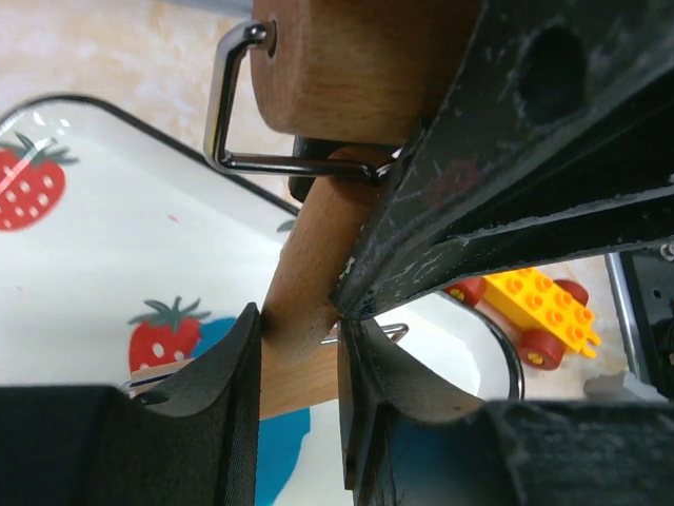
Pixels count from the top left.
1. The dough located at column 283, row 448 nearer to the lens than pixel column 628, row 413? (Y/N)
N
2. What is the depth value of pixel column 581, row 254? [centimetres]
9.5
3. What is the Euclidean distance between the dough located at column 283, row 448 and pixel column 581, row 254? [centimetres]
19.9
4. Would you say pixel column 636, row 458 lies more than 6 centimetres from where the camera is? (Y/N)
N
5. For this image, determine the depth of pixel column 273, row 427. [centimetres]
24.7
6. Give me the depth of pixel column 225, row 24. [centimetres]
35.7
